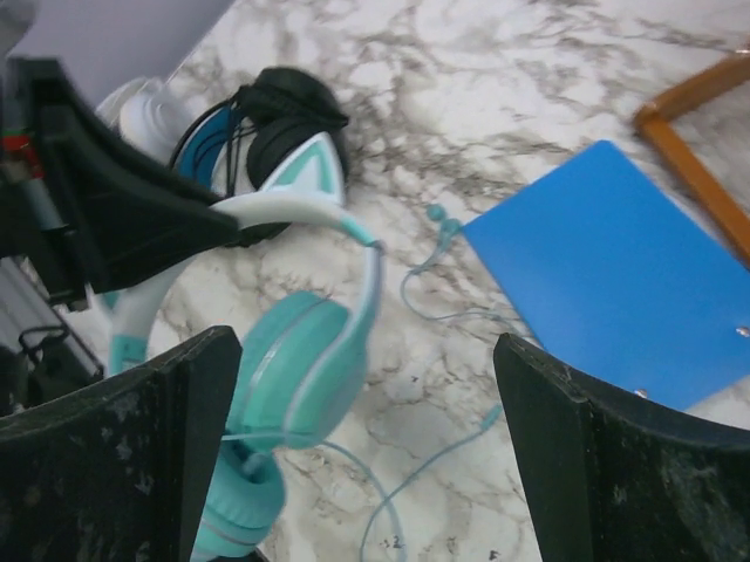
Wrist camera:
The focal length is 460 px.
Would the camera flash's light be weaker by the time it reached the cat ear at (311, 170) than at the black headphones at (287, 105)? No.
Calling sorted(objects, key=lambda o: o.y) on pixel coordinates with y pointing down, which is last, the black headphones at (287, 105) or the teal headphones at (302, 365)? The teal headphones.
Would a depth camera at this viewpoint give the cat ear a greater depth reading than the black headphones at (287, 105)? No.
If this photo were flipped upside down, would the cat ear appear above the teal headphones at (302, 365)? No.
